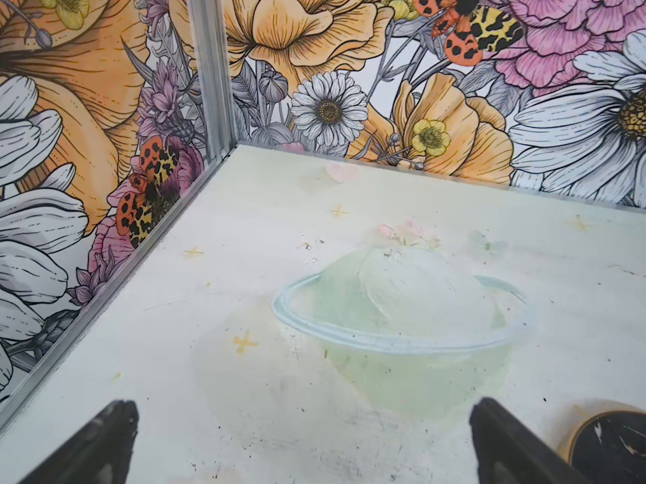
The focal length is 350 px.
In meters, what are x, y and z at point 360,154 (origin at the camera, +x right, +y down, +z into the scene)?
(0.063, -0.145, 0.608)

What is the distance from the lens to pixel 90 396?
0.292 m

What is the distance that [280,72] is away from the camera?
1.804ft

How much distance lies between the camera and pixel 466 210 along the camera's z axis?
50.1cm

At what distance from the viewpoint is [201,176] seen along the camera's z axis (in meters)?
0.601

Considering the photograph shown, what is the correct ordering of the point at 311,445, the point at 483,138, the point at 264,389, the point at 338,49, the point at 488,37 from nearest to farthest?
the point at 311,445 < the point at 264,389 < the point at 488,37 < the point at 338,49 < the point at 483,138

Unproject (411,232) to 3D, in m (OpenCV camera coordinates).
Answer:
(0.114, -0.012, 0.461)

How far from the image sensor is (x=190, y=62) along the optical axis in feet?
1.658

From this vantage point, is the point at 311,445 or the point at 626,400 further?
the point at 626,400

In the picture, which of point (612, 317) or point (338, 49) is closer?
point (612, 317)

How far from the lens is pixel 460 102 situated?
0.517m

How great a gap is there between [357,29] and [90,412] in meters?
0.520

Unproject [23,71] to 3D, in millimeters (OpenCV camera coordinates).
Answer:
(-256, -136, 276)

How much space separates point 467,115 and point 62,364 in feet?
1.884

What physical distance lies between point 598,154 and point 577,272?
0.661 feet

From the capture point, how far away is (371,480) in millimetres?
268

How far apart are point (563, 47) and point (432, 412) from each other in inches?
17.57

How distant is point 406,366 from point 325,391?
78 mm

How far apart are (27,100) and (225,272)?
235mm

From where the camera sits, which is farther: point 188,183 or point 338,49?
point 188,183

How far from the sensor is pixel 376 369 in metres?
0.328

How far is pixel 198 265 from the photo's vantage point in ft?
1.308

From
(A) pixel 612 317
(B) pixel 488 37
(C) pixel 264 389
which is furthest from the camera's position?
(B) pixel 488 37
